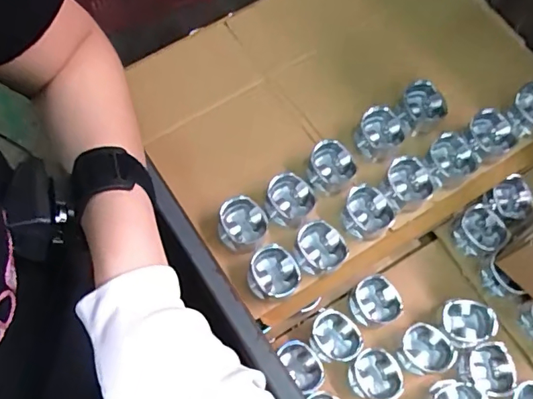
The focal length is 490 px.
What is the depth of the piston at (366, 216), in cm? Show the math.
Edges: (365, 183), (365, 241)
Actual span ≈ 8.7 cm
Span in pixels = 241 − 183 = 58 px
Depth = focal length × actual span / span in pixels = 490 × 8.7 / 58 = 73.5 cm
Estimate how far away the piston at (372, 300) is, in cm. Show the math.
Edges: (348, 301), (402, 301)
Actual span ≈ 8.5 cm
Span in pixels = 402 − 348 = 54 px
Depth = focal length × actual span / span in pixels = 490 × 8.5 / 54 = 77.1 cm
